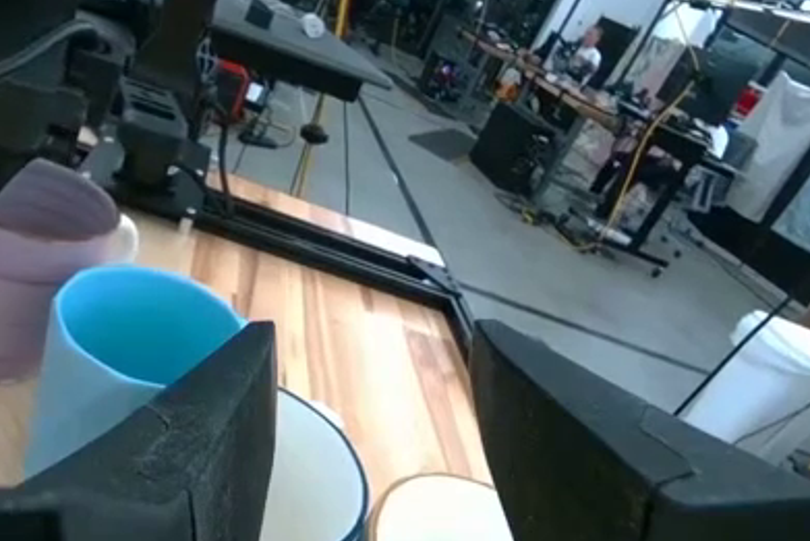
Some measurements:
Prompt: how should the end effector move to reach the white blue-rimmed mug seen at (x=315, y=508), relative to itself
(in mm)
Response: Roughly 11 mm left, 116 mm down and 87 mm forward.

Prompt: How far away from the fingertips is the ribbed lilac mug seen at (x=59, y=218) (mm)?
Response: The gap is 306 mm.

Prompt: Along the approach axis only, how far from the fingertips to the blue mug seen at (x=141, y=322) (mm)?
Response: About 207 mm, forward only.

Prompt: If I wanted my jaws lined up with the blue mug seen at (x=141, y=322), how far would I slide sideways (mm)?
Response: About 101 mm left.

